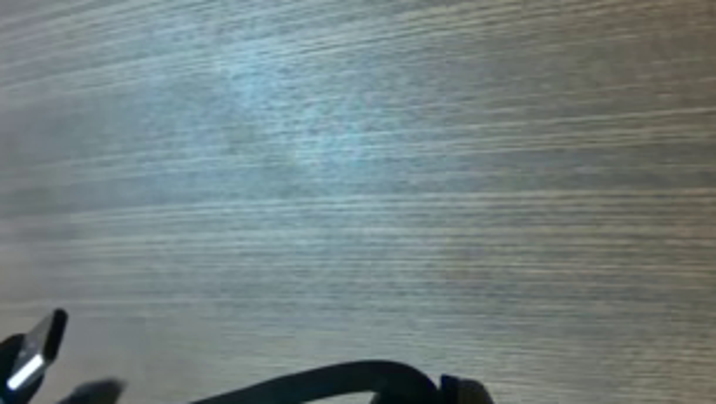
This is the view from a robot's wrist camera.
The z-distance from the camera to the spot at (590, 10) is 24.0 cm.
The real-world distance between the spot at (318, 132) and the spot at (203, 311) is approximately 10.0 cm.
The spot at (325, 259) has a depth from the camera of 30.7 cm.
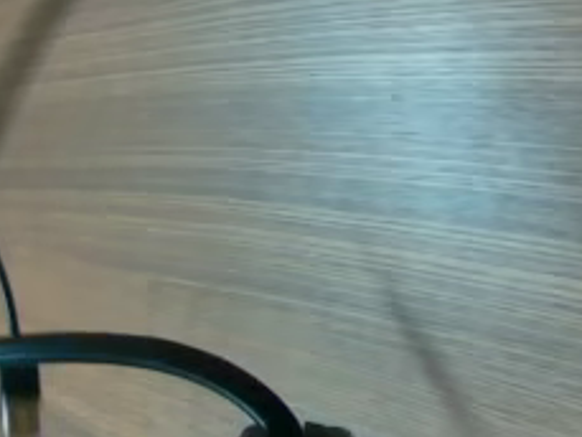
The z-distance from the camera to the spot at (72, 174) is 49.5 cm.
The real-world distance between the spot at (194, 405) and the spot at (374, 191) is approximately 16.1 cm.
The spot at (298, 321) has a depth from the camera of 37.2 cm.
